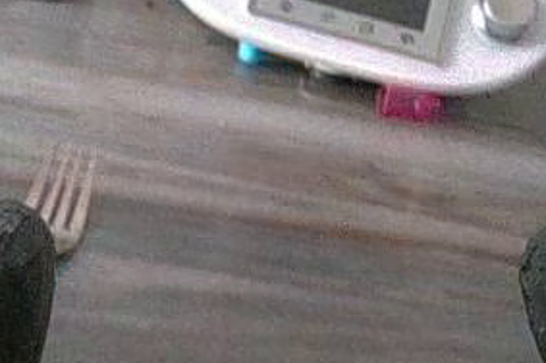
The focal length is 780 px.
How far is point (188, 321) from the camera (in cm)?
24.3
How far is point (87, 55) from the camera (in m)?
0.430
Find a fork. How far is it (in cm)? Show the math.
Location: (58, 195)
Edge pixels: (28, 194), (87, 203)
Apparent size = √((87 - 28)² + (203 - 194)²) = 60 px
True size ≈ 2.2 cm
Distance from the camera = focal length × true size / apparent size = 780 × 2.2 / 60 = 28.6 cm
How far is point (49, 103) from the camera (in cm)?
36.1
